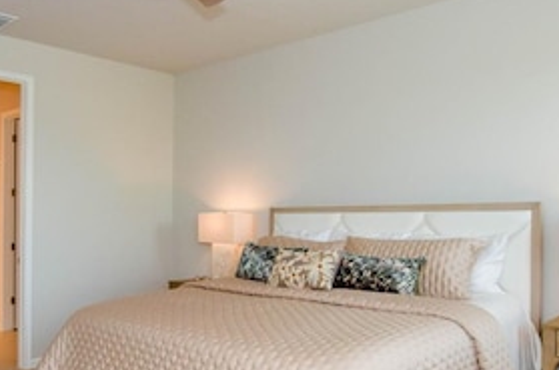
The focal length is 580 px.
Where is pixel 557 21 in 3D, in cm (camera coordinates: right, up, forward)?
(151, 90, 360)

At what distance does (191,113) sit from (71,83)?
3.85 ft

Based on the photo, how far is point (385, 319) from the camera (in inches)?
105

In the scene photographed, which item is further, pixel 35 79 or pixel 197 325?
pixel 35 79

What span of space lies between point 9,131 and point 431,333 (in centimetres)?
470

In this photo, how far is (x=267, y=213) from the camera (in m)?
4.79

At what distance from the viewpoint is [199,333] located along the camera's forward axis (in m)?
2.44

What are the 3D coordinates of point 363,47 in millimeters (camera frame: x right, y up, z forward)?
(553, 960, 4315)

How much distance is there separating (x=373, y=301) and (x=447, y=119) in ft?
4.86

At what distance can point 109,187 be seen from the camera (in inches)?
194

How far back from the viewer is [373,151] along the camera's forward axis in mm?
4260

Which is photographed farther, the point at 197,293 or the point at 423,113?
the point at 423,113

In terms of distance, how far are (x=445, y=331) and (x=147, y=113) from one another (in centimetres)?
359

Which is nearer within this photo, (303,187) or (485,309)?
(485,309)

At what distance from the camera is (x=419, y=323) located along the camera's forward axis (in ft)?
8.55

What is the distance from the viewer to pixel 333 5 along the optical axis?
3.90 m

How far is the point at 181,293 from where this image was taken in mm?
3450

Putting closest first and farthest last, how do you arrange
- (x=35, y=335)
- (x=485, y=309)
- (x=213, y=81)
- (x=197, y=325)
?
(x=197, y=325), (x=485, y=309), (x=35, y=335), (x=213, y=81)

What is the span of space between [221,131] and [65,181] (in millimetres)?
1427

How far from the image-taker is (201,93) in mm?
5328

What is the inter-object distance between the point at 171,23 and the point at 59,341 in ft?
7.59

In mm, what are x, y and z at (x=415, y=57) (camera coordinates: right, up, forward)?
(857, 830, 4090)

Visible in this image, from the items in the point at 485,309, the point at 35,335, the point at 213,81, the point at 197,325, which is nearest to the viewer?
the point at 197,325
